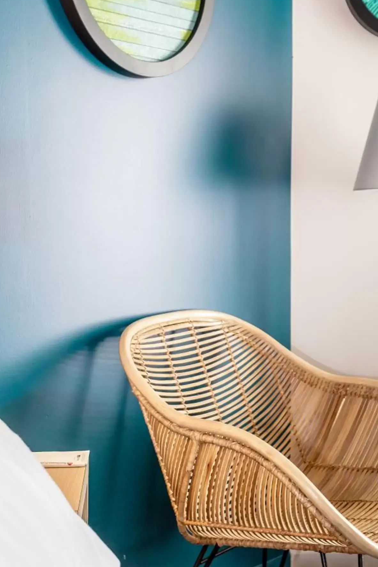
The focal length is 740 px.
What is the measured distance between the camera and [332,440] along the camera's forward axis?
208 centimetres

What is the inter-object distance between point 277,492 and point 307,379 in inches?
23.3

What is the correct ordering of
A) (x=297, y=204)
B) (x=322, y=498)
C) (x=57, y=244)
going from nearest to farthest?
1. (x=322, y=498)
2. (x=57, y=244)
3. (x=297, y=204)

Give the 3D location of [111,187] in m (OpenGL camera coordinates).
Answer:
(-0.20, 0.25, -1.91)

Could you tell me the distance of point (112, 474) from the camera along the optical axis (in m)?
1.96

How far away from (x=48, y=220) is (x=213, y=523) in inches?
31.3

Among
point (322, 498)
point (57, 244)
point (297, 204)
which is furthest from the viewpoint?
point (297, 204)

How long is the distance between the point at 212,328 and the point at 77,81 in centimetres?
76

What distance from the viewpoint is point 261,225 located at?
2.27 meters

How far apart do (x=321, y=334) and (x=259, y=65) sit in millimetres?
874

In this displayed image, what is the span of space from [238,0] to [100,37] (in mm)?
560

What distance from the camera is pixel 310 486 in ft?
4.92

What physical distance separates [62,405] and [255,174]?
90 centimetres

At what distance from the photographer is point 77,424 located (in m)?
1.89

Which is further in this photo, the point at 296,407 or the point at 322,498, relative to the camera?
the point at 296,407

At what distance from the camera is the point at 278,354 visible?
6.94 feet

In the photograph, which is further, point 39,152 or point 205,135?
point 205,135

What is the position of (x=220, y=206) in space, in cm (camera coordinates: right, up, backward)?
(9, 23, -216)

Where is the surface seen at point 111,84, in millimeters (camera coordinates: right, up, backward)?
(-201, 518, -1881)

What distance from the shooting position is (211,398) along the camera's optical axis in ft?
6.69

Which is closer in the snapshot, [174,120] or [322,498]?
[322,498]

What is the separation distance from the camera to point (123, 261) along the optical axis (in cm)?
195

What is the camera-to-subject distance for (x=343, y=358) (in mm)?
2403
